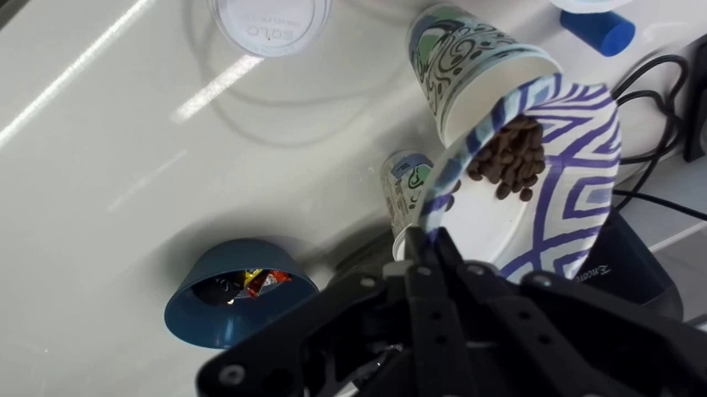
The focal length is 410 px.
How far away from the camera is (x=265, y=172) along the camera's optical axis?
16.86 inches

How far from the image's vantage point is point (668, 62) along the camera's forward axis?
43.6 cm

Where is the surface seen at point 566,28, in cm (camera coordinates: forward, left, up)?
(37.1, -19.3, 15.9)

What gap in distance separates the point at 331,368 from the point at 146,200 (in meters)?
0.378

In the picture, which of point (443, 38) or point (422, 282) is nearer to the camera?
point (422, 282)

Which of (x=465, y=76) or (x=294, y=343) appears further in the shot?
(x=465, y=76)

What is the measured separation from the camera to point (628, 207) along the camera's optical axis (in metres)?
0.574

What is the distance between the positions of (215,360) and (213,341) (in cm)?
46.7

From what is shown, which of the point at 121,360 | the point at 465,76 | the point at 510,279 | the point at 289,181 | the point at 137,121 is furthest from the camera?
the point at 121,360

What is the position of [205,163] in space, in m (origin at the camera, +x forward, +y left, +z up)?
(0.403, 0.150, 0.038)

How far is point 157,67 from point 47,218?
210mm

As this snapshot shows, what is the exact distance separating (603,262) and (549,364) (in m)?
0.342

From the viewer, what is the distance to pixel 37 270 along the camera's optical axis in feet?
1.486

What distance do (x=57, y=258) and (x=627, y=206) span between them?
0.727 meters

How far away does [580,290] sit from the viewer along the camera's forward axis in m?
0.116

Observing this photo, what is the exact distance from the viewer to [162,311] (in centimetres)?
55.8

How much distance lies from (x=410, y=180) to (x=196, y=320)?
312 millimetres

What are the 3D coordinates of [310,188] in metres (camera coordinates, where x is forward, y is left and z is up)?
(0.459, 0.052, 0.014)

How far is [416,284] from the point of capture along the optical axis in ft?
0.388

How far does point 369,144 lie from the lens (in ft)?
1.420

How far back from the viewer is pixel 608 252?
36.9 cm

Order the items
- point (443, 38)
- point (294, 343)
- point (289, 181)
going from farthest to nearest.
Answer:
1. point (289, 181)
2. point (443, 38)
3. point (294, 343)

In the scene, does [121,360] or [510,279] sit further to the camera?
[121,360]
